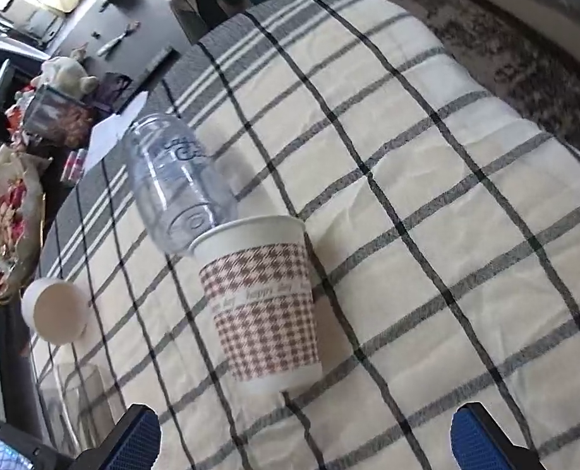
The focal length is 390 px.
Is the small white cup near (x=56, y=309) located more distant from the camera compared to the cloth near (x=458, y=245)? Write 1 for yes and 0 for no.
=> 1
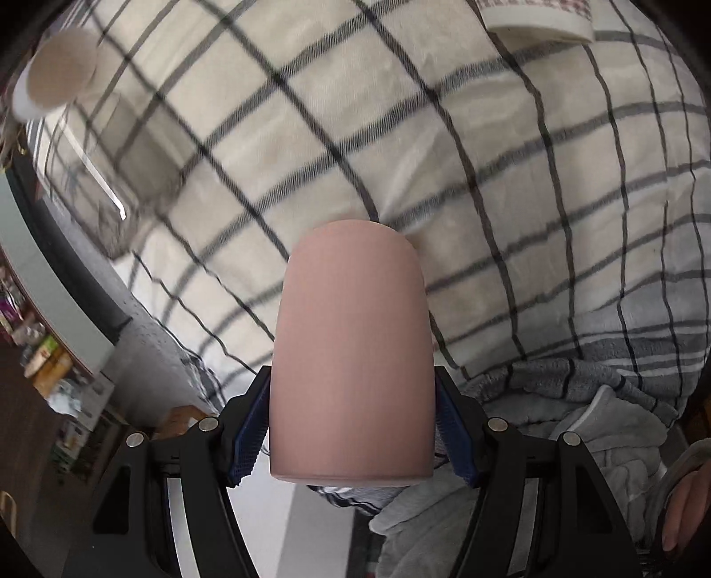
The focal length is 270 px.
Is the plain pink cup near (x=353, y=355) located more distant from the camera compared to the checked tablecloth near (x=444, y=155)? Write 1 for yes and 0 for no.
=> 0
